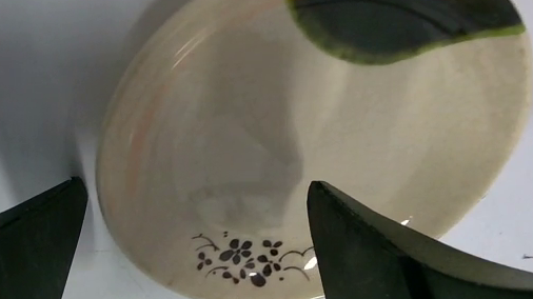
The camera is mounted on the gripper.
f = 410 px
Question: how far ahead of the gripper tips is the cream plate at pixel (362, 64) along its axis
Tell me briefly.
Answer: Approximately 2.6 centimetres.

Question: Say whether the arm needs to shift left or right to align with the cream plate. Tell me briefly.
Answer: I'd say right.

